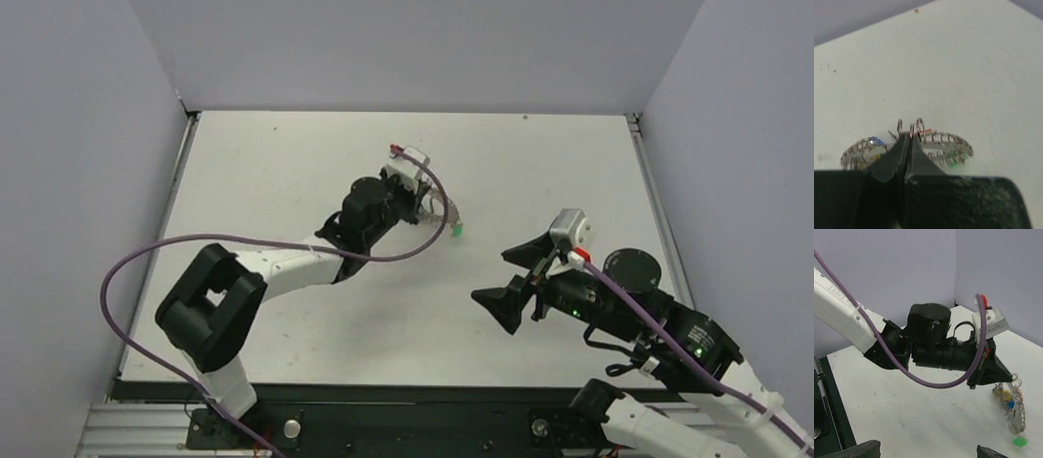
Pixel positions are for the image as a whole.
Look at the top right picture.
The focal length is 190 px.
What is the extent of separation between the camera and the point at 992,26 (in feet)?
1.646

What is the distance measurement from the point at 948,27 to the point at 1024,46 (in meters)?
0.191

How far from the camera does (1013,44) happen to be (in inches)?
18.43

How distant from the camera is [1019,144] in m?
0.329

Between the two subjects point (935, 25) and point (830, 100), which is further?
point (935, 25)

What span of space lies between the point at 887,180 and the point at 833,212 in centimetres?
2.0

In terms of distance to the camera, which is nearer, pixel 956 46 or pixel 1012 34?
pixel 956 46

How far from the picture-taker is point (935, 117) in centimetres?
34.4

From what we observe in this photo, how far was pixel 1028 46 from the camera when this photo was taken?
46.8 centimetres

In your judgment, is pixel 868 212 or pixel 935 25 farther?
pixel 935 25

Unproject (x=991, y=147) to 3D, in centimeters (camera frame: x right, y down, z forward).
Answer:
(10.5, 5.6, 32.2)

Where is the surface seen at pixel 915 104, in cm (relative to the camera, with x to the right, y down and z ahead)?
(-2.5, -1.8, 35.5)

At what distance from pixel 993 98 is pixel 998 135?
80 millimetres

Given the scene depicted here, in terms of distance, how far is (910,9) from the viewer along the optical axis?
50.9 cm

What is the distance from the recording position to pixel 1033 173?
304 millimetres

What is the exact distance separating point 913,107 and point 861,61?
0.164m

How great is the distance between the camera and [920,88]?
376mm
